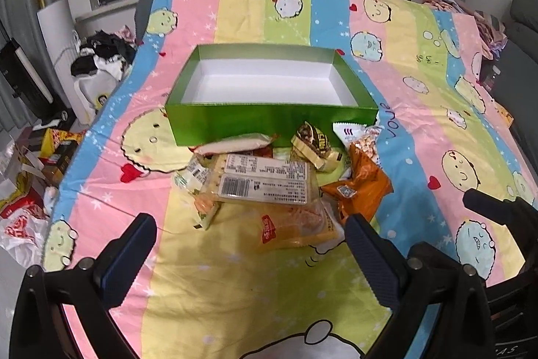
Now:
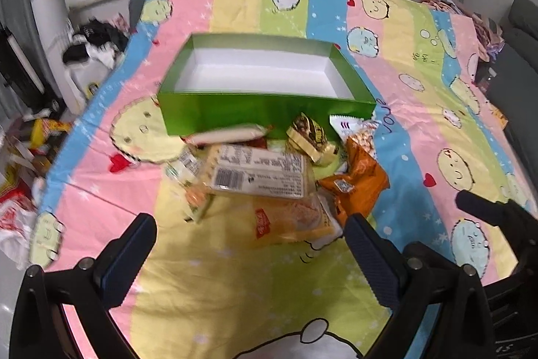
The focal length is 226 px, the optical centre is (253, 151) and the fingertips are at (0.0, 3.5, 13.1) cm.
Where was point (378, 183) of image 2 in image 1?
[381, 187]
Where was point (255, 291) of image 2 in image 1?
[262, 294]
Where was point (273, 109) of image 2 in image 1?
[277, 118]
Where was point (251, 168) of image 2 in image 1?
[256, 176]
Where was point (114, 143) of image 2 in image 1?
[124, 154]
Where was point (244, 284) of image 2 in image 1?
[251, 287]
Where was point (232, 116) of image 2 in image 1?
[238, 126]
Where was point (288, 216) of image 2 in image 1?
[293, 222]
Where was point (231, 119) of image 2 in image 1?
[237, 130]
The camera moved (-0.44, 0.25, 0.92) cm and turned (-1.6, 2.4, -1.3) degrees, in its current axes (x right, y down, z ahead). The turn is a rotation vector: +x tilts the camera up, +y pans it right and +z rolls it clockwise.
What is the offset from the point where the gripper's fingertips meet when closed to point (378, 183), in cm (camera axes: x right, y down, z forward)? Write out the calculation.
In image 1: (381, 187)
Lens distortion: large, but it mostly cancels out here
With the camera's turn undone = (381, 187) rotated by (1.6, -2.4, 1.3) degrees = (368, 183)
Disparity in x = 368 - 378 = -10 px
Pixels from centre = 368 - 253 = 115 px
Depth = (focal length * move right - pixels from centre * move ahead) / disparity = (226 * (-0.44) - 115 * 0.92) / (-10) = (-99.44 - 105.8) / (-10) = -205.24 / (-10) = 20.5 cm
Right of the camera ≈ 12.9 cm
Down from the camera ≈ 3.3 cm
From the fingertips = (right, down, depth) - fingertips = (12.9, 3.3, 20.5) - (0.0, 3.5, 13.1) = (12.9, -0.2, 7.4) cm
Is that point where the fingertips would close? no
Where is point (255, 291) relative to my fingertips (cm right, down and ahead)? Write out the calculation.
In image 1: (262, 294)
Lens distortion: too large to triangulate
Estimated depth ≈ 17.2 cm
Right of the camera ≈ 0.2 cm
Down from the camera ≈ 12.4 cm
From the fingertips = (right, down, depth) - fingertips = (0.2, 12.4, 17.2) - (0.0, 3.5, 13.1) = (0.2, 8.9, 4.1) cm
Is that point where the fingertips would close? no
